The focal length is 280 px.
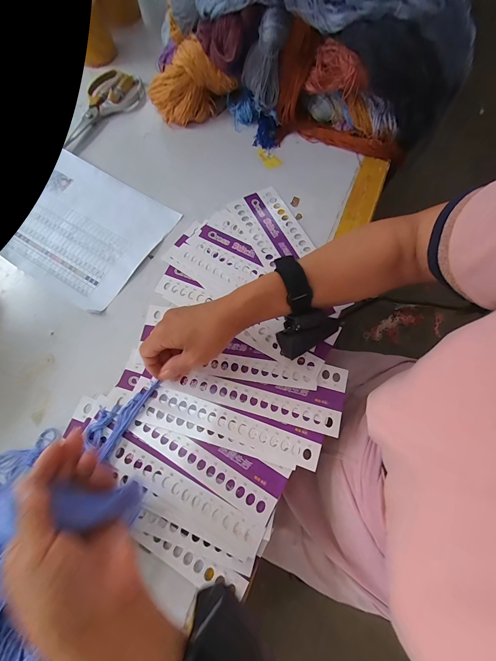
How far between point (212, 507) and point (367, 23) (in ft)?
2.212

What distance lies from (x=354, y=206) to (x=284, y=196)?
0.114 metres

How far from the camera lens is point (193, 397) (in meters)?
0.354

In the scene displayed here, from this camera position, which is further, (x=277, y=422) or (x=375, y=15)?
(x=375, y=15)

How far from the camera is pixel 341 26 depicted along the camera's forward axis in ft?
1.295

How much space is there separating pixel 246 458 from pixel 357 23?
0.610 meters

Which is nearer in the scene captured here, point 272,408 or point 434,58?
point 272,408

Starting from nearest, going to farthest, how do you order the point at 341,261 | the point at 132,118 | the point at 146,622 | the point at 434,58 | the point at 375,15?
the point at 146,622 → the point at 341,261 → the point at 375,15 → the point at 434,58 → the point at 132,118

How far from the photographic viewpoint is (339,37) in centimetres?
40.4

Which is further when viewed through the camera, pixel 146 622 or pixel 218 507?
pixel 218 507

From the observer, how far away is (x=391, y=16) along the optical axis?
0.406 metres

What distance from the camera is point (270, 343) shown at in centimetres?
37.1

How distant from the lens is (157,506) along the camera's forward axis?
314mm

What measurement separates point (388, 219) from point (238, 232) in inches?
8.52

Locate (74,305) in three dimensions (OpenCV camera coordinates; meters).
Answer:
(-0.251, -0.037, 0.403)

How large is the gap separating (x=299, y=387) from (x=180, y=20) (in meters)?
0.593

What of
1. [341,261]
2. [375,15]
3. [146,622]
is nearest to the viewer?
[146,622]

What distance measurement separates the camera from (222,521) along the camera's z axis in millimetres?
306

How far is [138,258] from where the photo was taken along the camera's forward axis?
0.425 m

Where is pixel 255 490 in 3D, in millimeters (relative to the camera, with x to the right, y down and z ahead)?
(9, 182, 316)

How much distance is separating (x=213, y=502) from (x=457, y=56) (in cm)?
78.1

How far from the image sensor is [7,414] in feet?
1.174

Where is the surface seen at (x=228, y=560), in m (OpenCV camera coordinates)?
(-0.021, 0.243, 0.296)
